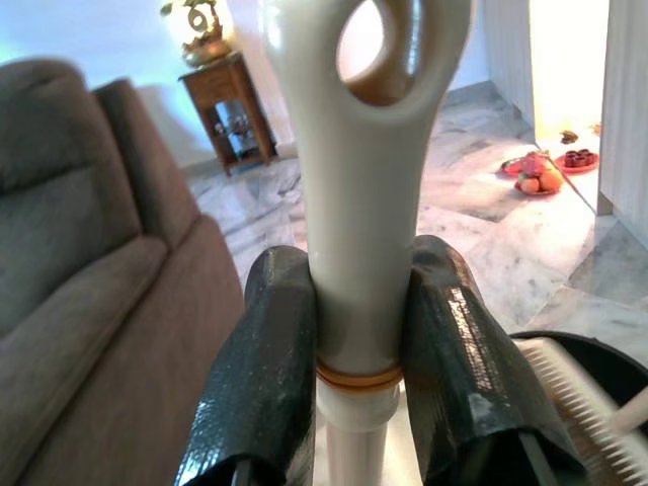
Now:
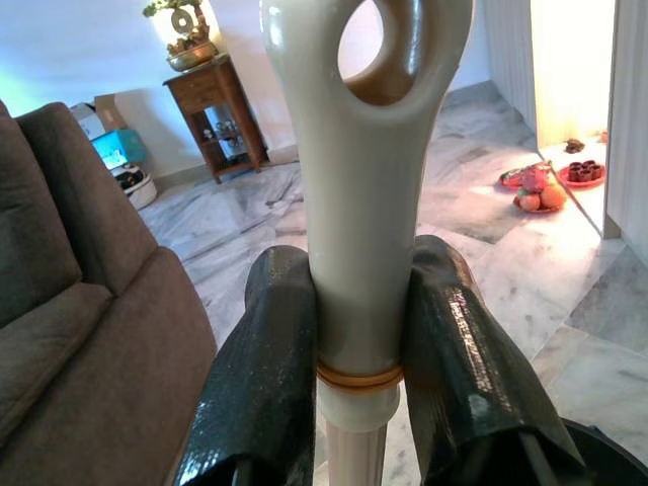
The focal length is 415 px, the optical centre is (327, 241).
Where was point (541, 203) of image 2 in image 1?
[540, 185]
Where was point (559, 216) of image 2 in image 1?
[556, 197]
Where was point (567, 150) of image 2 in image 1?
[563, 141]
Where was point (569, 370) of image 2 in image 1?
[569, 321]
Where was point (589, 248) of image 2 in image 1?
[585, 223]
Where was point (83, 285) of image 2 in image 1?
[145, 238]
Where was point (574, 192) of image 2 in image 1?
[570, 177]
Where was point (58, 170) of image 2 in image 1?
[125, 137]
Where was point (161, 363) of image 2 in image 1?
[208, 314]
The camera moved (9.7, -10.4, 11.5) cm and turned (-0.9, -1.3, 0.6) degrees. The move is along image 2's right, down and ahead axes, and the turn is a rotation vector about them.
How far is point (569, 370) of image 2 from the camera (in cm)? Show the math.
Match in image 1: (569, 321)
Lens distortion: small
Without the rotation = (569, 321) rotated by (0.9, 1.3, -0.6) degrees = (582, 313)
Shift in y = 313 - 370 = -57 px
Pixels from centre = 313 - 241 = 72 px
Depth = (focal length · move down - pixels from centre · move ahead) / shift = (415 · (-10.4) - 72 · 11.5) / (-57) = (-4316 - 828) / (-57) = -5144 / (-57) = 90.2 cm
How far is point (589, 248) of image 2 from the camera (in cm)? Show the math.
Match in image 1: (585, 223)
Lens distortion: small
Without the rotation = (585, 223) rotated by (0.9, 1.3, -0.6) degrees = (598, 213)
Shift in y = 213 - 248 = -35 px
Pixels from centre = 213 - 241 = -28 px
Depth = (focal length · move down - pixels from centre · move ahead) / shift = (415 · (-10.4) - (-28) · 11.5) / (-35) = (-4316 - (-322)) / (-35) = -3994 / (-35) = 114.1 cm
